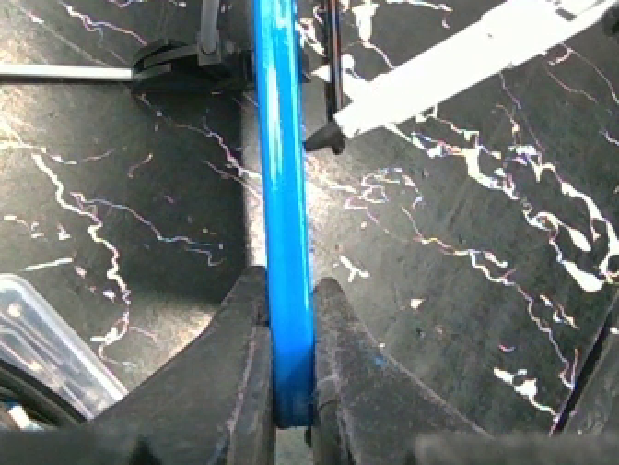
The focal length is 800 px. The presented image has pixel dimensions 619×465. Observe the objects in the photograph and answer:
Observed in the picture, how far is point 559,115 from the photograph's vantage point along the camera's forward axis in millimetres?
400

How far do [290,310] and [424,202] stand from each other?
0.871ft

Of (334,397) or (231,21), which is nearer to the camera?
(334,397)

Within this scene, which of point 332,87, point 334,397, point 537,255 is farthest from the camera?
point 537,255

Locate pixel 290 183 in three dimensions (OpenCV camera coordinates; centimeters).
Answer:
(-0.3, -0.7, 10.7)

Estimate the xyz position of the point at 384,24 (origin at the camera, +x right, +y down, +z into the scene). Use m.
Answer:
(0.034, -0.096, 0.363)

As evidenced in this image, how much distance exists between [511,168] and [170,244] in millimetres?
171

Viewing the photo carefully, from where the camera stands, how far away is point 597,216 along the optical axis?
15.98 inches

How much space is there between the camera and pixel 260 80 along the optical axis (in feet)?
0.351

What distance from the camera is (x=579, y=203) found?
40.2 cm

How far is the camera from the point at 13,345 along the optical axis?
270 mm

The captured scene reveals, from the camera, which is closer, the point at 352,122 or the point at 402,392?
the point at 402,392

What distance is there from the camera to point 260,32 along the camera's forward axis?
107 mm

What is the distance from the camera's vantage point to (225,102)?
332mm

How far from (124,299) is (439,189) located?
0.152 meters

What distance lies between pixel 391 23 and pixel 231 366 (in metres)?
0.294

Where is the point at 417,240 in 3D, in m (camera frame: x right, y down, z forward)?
(0.049, 0.003, 0.364)

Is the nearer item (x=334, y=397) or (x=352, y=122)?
(x=334, y=397)

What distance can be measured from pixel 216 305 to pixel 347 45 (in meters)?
0.129

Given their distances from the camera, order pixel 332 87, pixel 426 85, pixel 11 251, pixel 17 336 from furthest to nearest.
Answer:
pixel 332 87
pixel 11 251
pixel 17 336
pixel 426 85

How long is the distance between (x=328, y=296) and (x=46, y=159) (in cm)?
20.7

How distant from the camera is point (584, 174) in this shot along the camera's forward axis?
1.327 feet

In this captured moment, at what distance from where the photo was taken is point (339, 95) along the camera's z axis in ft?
1.144
